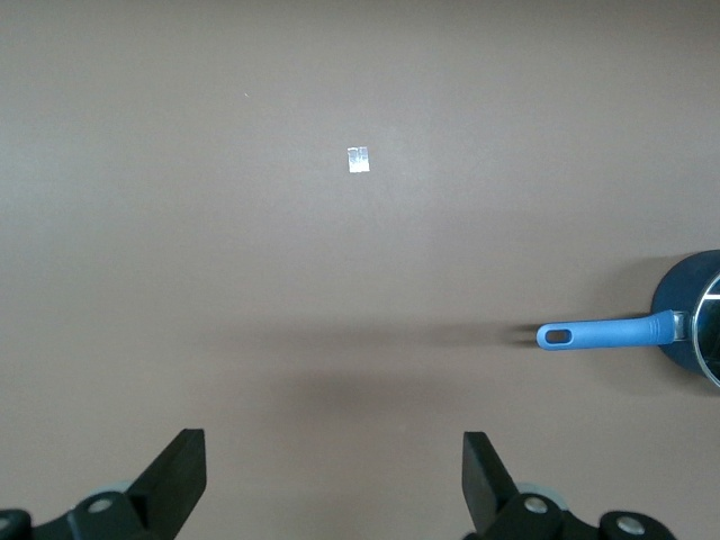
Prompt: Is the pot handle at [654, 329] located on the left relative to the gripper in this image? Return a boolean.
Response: false

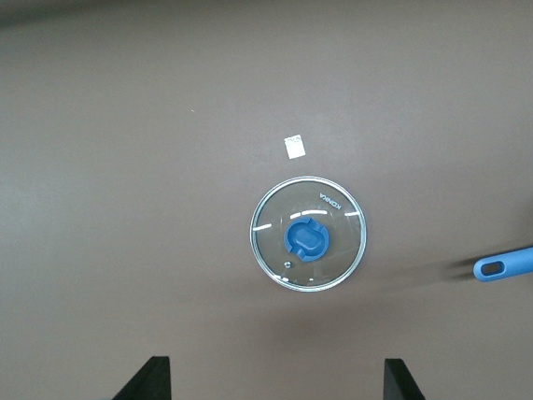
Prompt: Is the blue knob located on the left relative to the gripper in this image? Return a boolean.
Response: false

